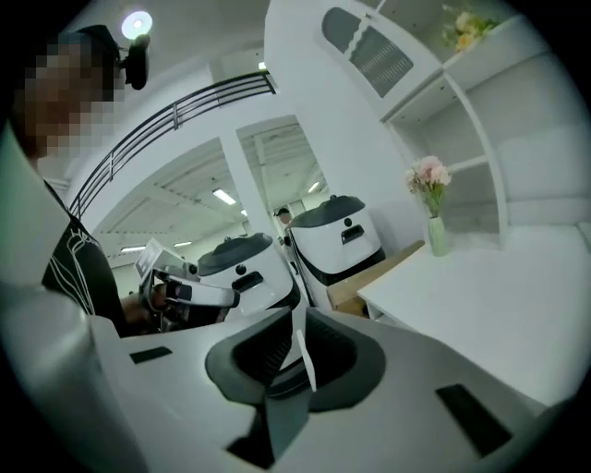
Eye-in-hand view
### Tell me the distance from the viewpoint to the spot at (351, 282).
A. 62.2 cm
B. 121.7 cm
A. 62.2 cm

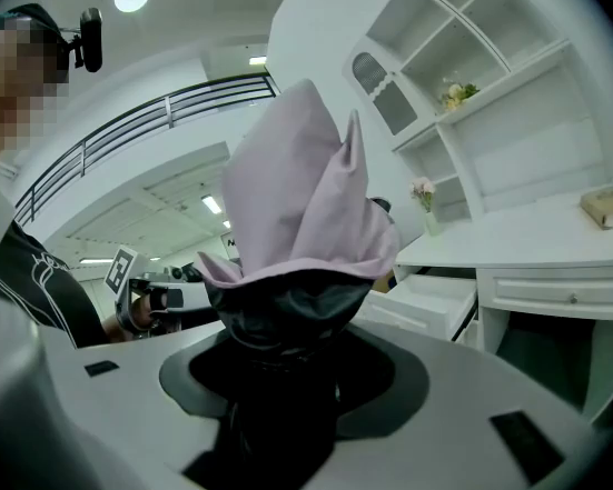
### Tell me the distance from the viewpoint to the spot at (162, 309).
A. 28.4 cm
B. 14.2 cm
B. 14.2 cm

